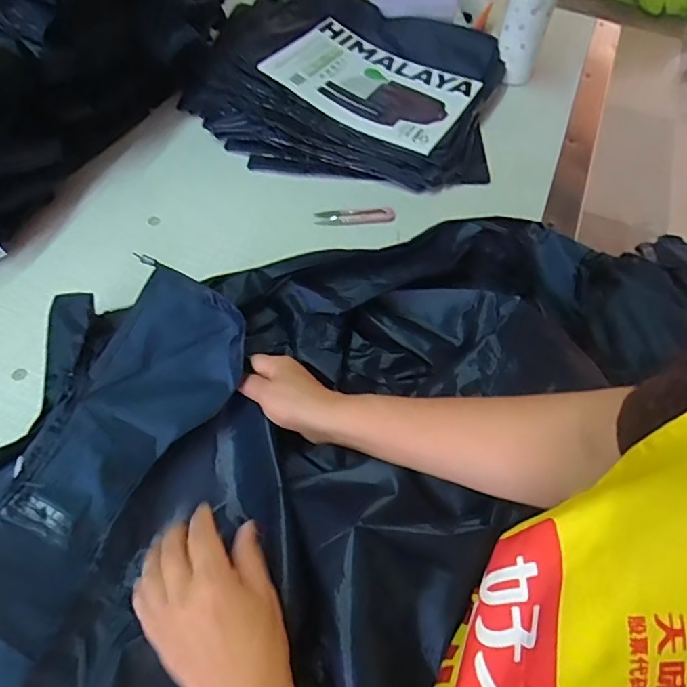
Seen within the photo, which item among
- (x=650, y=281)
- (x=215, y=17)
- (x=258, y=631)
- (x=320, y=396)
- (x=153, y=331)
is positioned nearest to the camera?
(x=258, y=631)

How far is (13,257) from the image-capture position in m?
0.588

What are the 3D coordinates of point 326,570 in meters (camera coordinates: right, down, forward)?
(-0.013, 0.171, 0.384)

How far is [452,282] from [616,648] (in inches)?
15.36

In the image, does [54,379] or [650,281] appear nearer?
[54,379]

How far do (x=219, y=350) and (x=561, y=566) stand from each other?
1.179 ft

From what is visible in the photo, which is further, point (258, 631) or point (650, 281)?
point (650, 281)

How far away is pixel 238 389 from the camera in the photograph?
18.91 inches

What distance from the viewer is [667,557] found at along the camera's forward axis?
19.8 centimetres

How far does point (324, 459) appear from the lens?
474 millimetres

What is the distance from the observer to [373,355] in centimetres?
53.1

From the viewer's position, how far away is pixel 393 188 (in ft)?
2.250

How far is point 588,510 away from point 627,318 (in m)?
0.836

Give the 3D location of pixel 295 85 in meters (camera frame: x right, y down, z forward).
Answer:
(-0.070, -0.379, 0.749)

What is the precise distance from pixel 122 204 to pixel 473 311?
0.460 meters

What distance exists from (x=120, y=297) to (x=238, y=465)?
0.253m

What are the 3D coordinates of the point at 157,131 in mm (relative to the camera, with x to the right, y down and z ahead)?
(-268, -306, 735)

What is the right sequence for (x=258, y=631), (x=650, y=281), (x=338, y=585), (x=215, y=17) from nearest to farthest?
(x=258, y=631) < (x=338, y=585) < (x=215, y=17) < (x=650, y=281)

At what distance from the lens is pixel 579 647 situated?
0.681 ft

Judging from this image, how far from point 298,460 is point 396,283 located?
20.8 cm

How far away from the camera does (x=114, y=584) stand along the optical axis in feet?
1.298

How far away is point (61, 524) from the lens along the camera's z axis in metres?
0.409

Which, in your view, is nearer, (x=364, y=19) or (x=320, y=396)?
(x=320, y=396)
